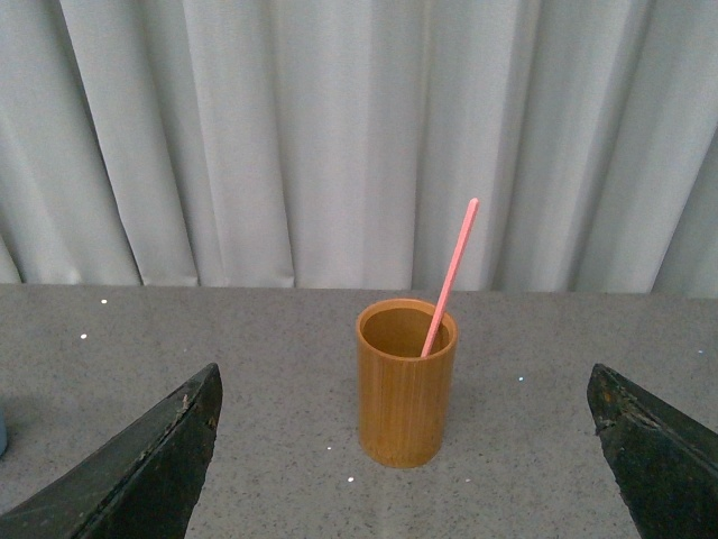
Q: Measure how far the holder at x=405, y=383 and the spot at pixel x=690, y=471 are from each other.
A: 278 mm.
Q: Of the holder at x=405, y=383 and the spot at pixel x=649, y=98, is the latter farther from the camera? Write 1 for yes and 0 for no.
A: 1
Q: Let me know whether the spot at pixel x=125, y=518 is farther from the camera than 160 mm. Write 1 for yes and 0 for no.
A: 0
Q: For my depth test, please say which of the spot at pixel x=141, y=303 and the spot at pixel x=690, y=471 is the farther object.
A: The spot at pixel x=141, y=303.
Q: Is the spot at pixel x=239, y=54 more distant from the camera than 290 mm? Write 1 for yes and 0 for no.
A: 1
